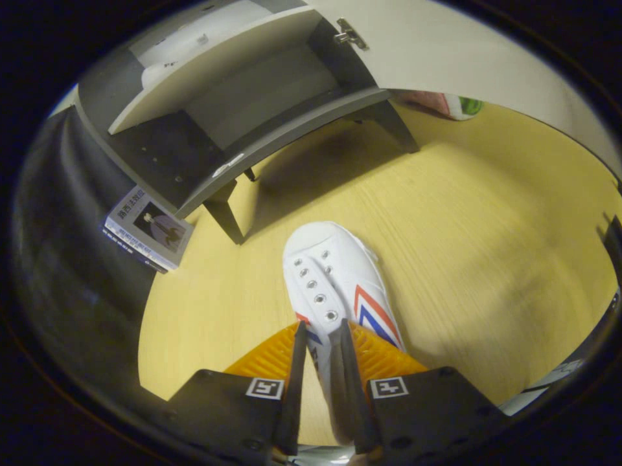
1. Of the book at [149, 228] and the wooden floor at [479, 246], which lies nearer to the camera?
The wooden floor is in front.
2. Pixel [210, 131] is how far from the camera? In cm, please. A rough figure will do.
Close to 45cm.
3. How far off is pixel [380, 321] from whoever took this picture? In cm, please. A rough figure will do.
13cm.
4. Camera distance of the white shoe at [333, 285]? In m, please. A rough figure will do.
It's about 0.16m away.
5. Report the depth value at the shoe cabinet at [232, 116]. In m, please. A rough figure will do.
Somewhere near 0.44m.
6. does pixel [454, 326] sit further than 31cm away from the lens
No
